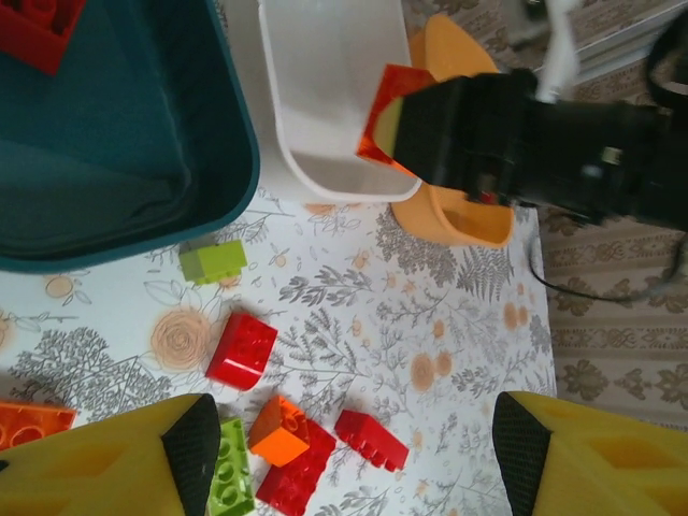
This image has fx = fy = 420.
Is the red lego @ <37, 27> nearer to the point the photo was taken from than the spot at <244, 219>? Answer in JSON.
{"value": true}
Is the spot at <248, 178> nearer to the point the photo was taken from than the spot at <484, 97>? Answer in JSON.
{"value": false}
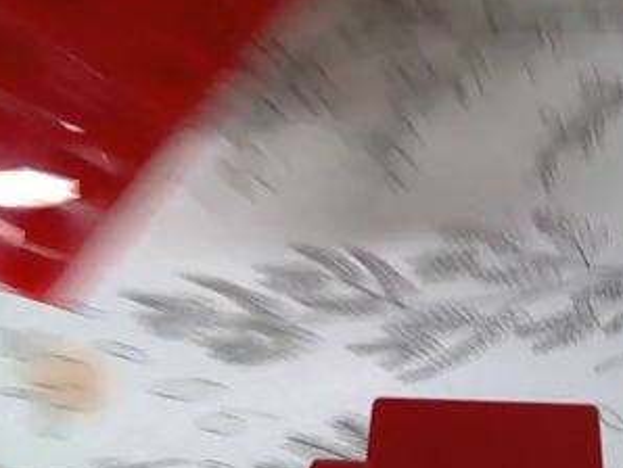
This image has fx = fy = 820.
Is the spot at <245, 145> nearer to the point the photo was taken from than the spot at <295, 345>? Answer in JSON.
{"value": true}
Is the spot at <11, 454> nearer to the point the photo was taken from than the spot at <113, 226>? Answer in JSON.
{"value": false}
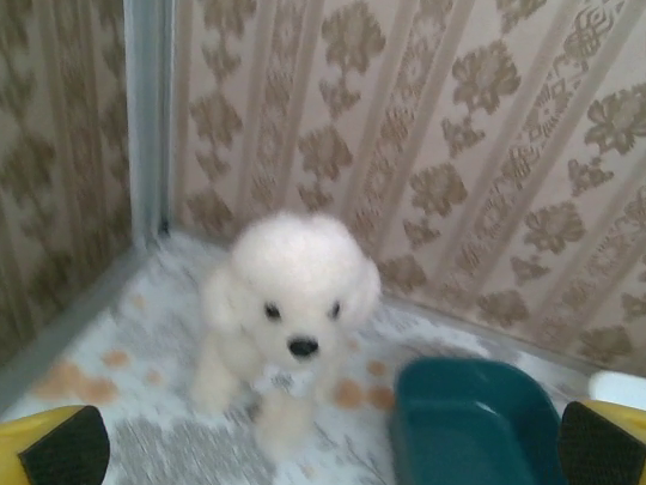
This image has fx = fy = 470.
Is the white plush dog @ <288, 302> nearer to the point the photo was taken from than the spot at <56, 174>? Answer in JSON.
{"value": true}
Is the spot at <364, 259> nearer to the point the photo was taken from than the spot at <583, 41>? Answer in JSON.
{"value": true}
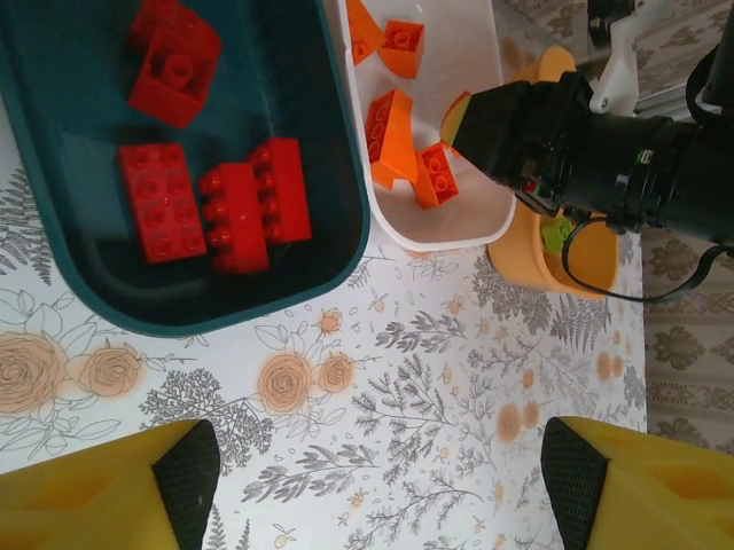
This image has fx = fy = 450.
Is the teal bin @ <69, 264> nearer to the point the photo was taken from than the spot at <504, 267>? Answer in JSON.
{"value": true}
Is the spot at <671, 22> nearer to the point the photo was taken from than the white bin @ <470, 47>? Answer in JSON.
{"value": false}
